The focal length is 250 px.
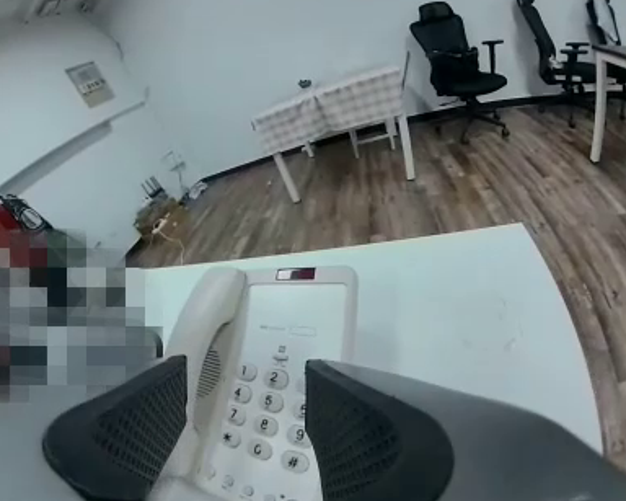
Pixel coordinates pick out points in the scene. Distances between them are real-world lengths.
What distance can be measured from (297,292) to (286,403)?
0.092 metres

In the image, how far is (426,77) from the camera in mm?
2116

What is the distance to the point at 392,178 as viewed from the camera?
1.828 meters

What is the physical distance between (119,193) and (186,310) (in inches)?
110.07

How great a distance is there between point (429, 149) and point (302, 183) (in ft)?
3.700

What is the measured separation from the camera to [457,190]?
1513 millimetres

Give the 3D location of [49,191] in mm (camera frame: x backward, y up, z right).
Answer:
(-1374, 528, -2320)

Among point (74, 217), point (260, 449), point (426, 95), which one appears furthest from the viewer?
point (426, 95)

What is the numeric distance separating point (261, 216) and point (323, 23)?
1925 mm

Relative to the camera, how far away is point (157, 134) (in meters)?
2.560

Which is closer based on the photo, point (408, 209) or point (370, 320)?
point (370, 320)

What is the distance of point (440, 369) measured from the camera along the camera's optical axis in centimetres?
20.4

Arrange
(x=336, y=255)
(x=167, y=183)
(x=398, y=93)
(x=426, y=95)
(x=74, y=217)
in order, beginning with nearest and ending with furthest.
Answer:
(x=336, y=255) < (x=398, y=93) < (x=74, y=217) < (x=426, y=95) < (x=167, y=183)

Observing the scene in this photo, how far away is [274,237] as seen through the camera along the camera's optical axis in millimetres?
1741

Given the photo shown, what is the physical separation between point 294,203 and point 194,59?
2022 mm

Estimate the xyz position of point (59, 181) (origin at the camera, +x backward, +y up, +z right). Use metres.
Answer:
(-1.459, 0.640, -2.298)

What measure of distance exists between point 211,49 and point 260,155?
135.1cm

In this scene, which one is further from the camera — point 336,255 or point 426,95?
point 426,95

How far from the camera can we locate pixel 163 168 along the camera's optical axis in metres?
2.678

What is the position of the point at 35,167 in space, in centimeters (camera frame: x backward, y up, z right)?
(-122.1, 74.4, -239.0)

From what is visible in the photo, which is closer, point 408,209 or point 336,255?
point 336,255

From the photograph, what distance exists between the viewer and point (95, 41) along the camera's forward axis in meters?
1.574

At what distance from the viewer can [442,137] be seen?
2045 millimetres
